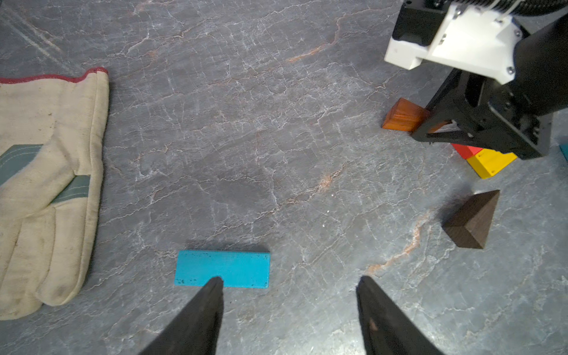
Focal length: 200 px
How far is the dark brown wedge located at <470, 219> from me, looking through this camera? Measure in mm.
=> 200
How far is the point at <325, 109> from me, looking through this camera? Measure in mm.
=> 261
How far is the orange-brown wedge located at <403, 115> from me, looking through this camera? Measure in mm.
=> 232
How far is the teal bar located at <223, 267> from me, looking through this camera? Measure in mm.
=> 195
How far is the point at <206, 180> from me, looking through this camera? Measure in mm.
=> 231
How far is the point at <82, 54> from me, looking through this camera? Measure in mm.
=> 271
